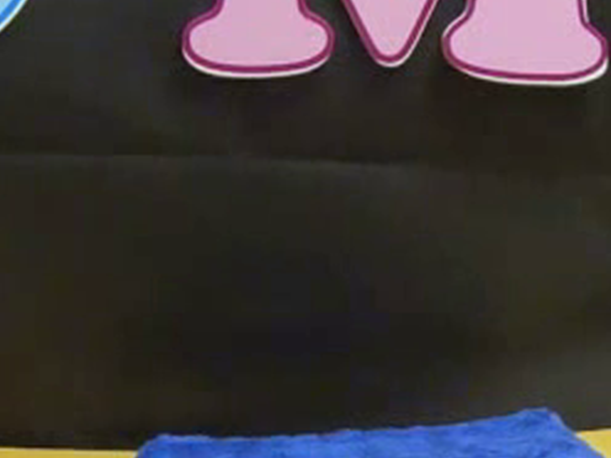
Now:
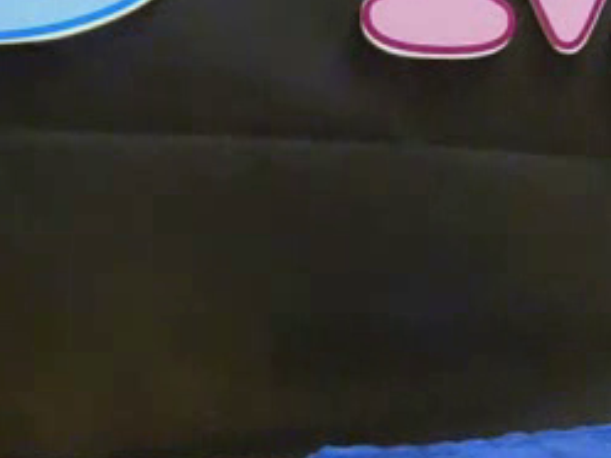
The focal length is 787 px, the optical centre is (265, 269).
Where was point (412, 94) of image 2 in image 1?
[243, 110]
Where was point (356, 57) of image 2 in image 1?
[184, 78]
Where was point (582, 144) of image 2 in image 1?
[418, 153]
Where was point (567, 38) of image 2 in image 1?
[390, 51]
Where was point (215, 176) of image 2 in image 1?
[59, 189]
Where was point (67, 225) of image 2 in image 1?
out of view
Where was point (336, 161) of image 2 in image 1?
[167, 174]
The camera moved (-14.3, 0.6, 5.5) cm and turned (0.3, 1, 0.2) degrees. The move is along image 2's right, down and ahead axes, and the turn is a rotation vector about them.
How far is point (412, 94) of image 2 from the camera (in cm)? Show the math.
In image 1: (243, 110)
Lens distortion: too large to triangulate
Estimated depth: about 56.4 cm
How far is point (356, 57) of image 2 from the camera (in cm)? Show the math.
In image 1: (184, 78)
Lens distortion: too large to triangulate
Estimated depth: about 55.0 cm
